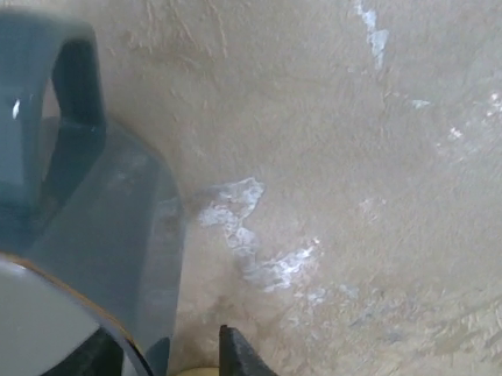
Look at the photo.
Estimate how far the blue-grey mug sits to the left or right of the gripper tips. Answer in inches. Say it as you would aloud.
Left one inch.
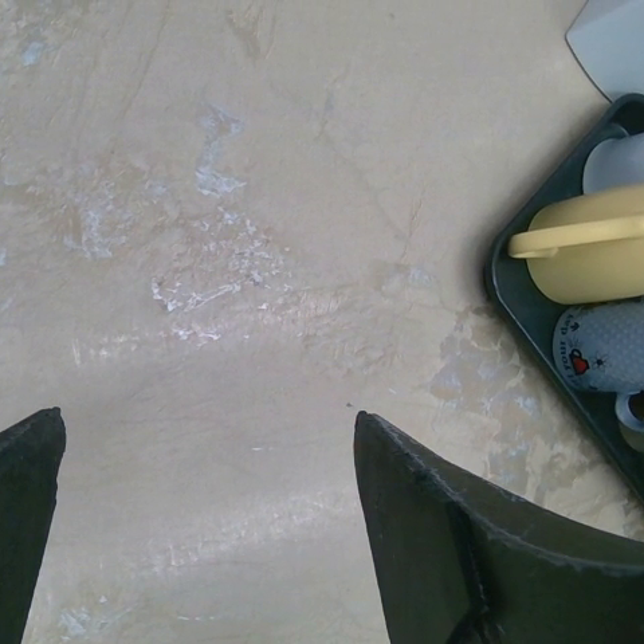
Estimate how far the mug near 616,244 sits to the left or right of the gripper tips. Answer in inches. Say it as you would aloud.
Right ten inches.
